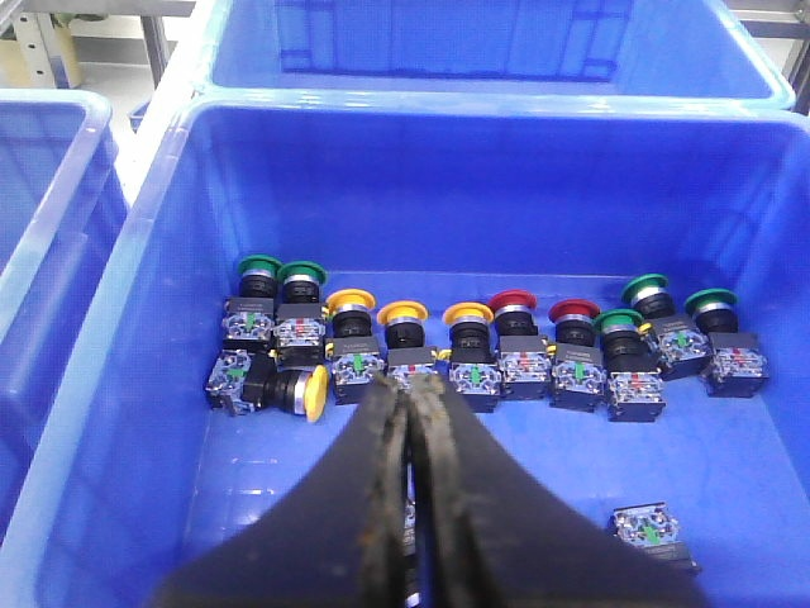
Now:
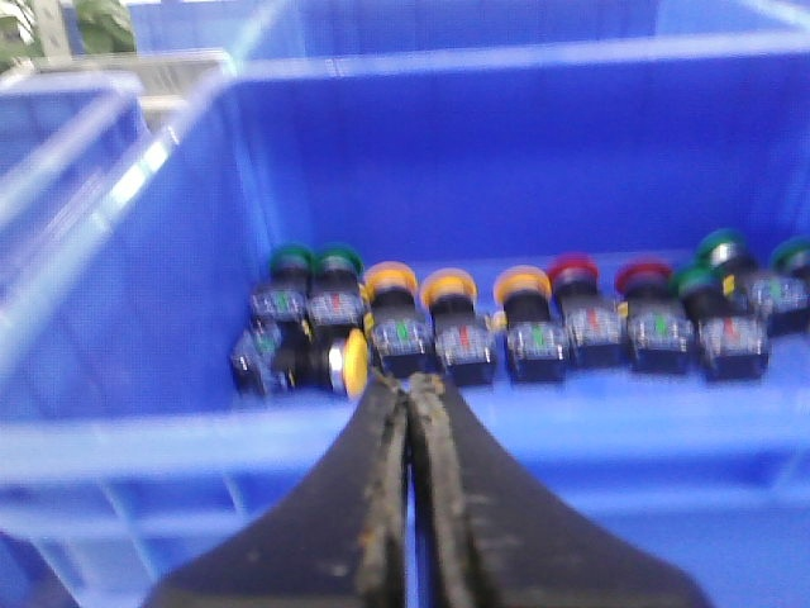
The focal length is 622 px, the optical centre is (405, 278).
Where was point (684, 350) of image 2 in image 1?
[595, 392]
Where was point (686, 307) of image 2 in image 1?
[604, 351]
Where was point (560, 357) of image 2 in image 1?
[492, 393]
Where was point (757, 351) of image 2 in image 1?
[654, 400]
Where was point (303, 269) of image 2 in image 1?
[269, 277]
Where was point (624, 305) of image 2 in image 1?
[553, 347]
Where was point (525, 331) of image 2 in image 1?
[465, 370]
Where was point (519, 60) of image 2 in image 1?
[488, 113]
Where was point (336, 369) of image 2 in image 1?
[299, 401]
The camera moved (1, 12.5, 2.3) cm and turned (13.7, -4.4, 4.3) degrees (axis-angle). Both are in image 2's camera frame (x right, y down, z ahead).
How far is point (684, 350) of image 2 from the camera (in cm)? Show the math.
In image 1: (595, 392)
Lens distortion: small
Corrected for the turn = (595, 392) rotated by (-13.7, 4.4, -4.3) degrees = (680, 543)
Shift in y = 543 - 350 = 193 px
Pixels from centre = 543 - 278 = 265 px
Depth = (focal length * move down - pixels from centre * move ahead) / shift = (622 * 12.5 - 265 * 2.3) / 193 = (7775 - 609.5) / 193 = 7165.5 / 193 = 37.1 cm
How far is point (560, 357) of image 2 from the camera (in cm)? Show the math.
In image 1: (492, 393)
Lens distortion: small
Corrected for the turn = (492, 393) rotated by (-13.7, 4.4, -4.3) degrees = (565, 551)
Shift in y = 551 - 357 = 194 px
Pixels from centre = 551 - 278 = 273 px
Depth = (focal length * move down - pixels from centre * move ahead) / shift = (622 * 12.5 - 273 * 2.3) / 194 = (7775 - 627.9) / 194 = 7147.1 / 194 = 36.8 cm
